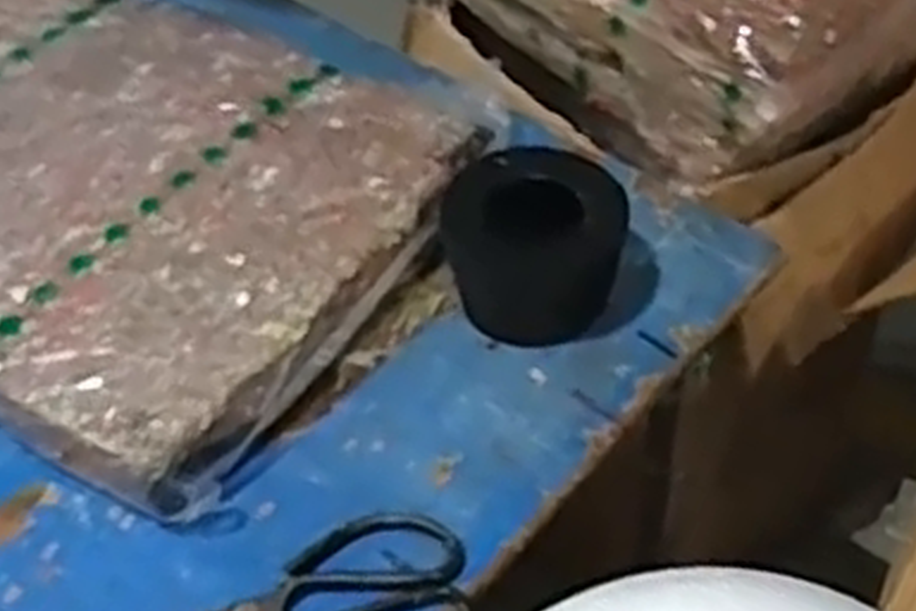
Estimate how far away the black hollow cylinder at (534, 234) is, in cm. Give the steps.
Endpoints: (534, 146), (534, 348)
Physical size ≈ 13.1 cm
Size in pixels = 348 − 146 = 202 px
Focal length ≈ 1340 px
Depth = focal length × physical size / size in pixels = 1340 × 13.1 / 202 = 86.9 cm
